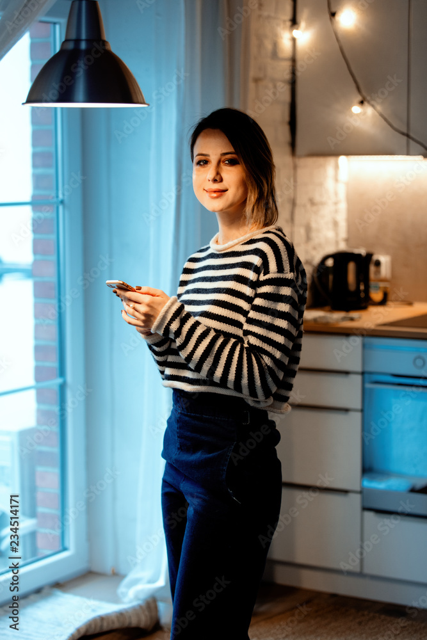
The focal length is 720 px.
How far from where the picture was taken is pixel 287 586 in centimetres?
273

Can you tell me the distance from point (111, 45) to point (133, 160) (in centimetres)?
39

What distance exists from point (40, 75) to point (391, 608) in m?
2.10

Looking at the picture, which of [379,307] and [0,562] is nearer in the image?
[0,562]

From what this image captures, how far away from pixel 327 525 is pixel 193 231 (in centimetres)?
119

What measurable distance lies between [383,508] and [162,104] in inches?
62.5

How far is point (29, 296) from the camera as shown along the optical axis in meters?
2.47

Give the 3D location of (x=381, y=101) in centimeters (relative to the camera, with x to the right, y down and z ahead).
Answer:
(67, -87, 287)

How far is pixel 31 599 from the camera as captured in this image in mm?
2480

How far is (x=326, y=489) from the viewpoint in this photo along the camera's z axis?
2646 mm

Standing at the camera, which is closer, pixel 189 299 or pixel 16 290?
pixel 189 299

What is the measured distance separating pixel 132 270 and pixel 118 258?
76mm

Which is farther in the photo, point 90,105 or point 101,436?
point 101,436

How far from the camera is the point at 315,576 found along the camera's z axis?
2.69 m

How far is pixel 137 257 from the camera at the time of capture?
2.53 metres

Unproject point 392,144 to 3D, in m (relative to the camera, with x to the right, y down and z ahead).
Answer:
(0.71, -0.70, 2.88)

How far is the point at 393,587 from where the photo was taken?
2.59 m

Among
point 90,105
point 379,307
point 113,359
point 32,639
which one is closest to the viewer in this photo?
point 90,105

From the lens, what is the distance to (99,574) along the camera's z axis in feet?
8.87

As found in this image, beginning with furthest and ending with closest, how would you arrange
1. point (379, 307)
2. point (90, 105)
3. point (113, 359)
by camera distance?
point (379, 307) > point (113, 359) > point (90, 105)

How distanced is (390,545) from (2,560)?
1.33 metres

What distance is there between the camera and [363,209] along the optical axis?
10.7 feet

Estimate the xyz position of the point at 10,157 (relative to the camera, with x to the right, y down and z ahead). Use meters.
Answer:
(-0.67, -0.54, 2.38)
